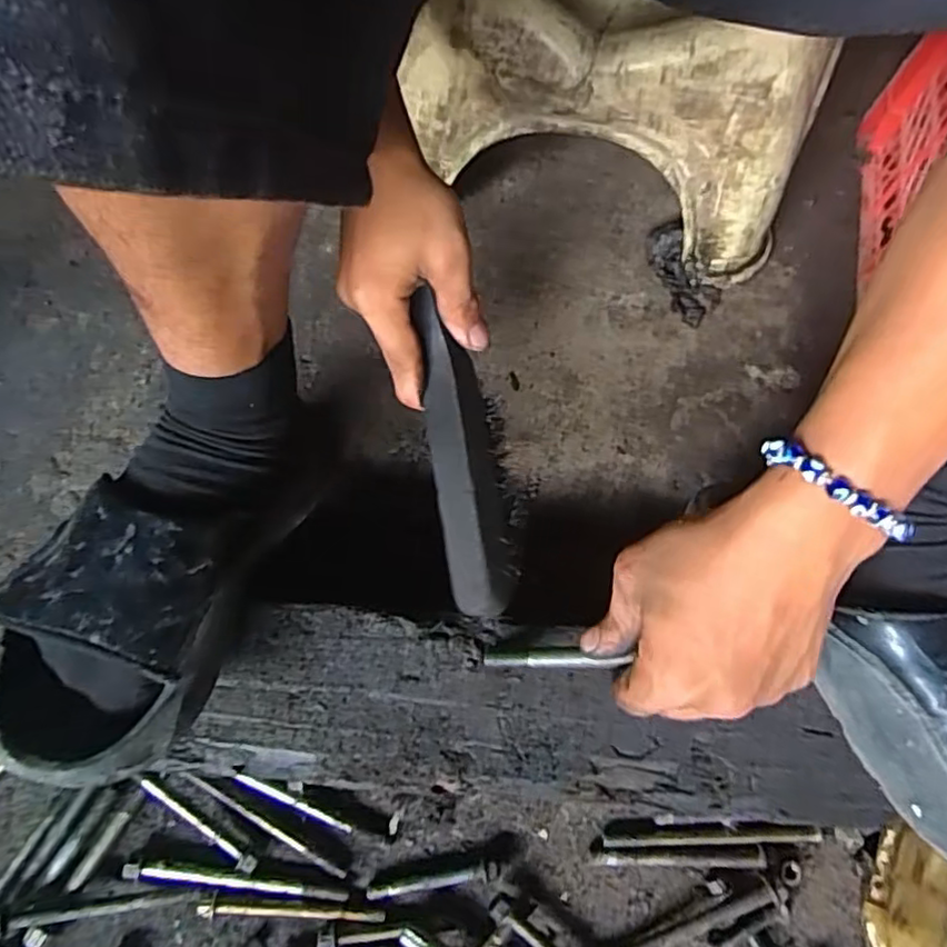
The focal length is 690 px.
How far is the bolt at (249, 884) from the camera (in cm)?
42.4
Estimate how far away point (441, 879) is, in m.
0.424
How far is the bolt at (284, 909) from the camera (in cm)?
42.3
